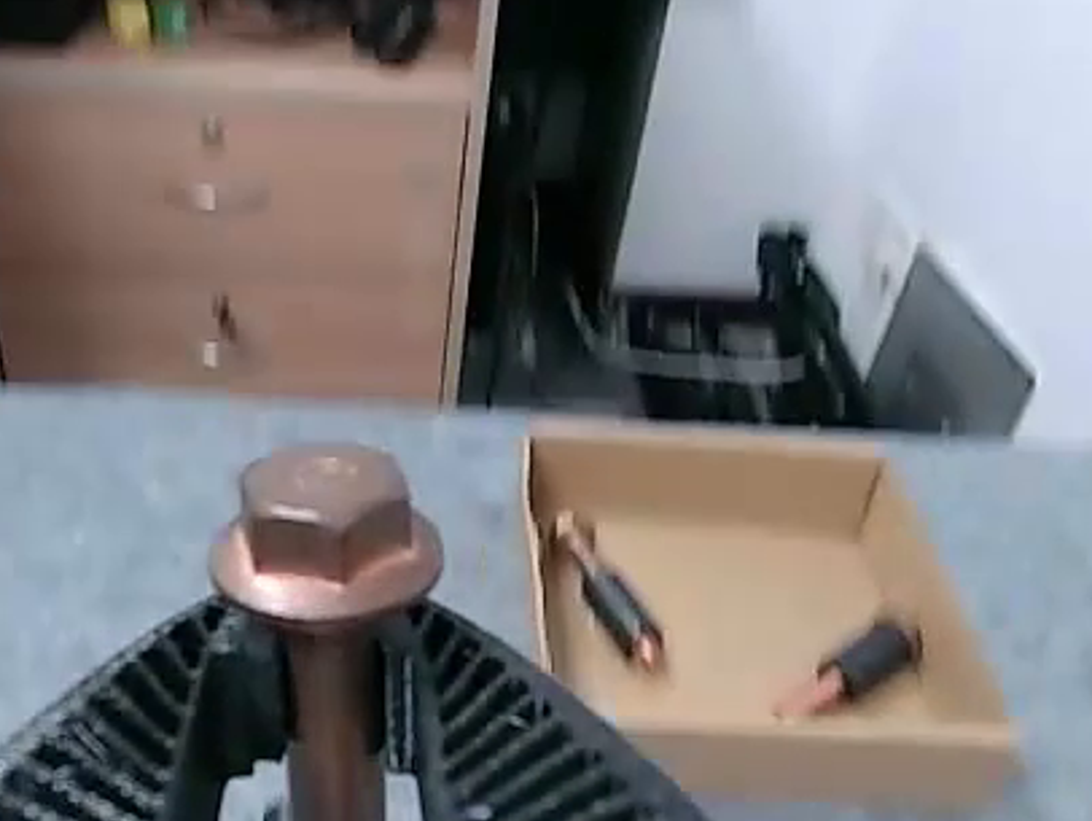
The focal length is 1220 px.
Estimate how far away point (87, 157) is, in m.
1.165
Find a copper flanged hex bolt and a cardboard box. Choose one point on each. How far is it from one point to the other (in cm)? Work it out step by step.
Copper flanged hex bolt: pixel (326, 550), depth ≈ 11.7 cm
Cardboard box: pixel (762, 547), depth ≈ 51.3 cm
Gap across the image ≈ 17.7 cm
Depth gap = 51.3 - 11.7 = 39.6 cm
Straight-line distance = sqrt(gap across the image^2 + depth gap^2) = sqrt(17.7^2 + 39.6^2) = 43.4 cm
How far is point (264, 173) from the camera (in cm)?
118.2
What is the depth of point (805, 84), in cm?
149.6
